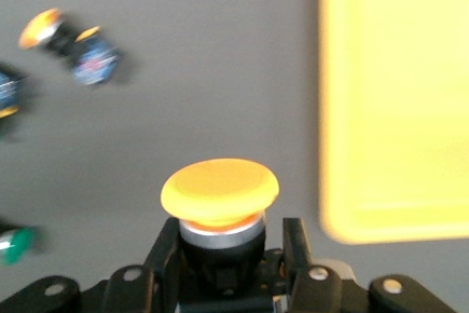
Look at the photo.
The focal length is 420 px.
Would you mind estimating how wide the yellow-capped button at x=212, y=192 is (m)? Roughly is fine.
About 0.04 metres.
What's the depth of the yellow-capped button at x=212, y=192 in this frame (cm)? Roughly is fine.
About 13 centimetres.
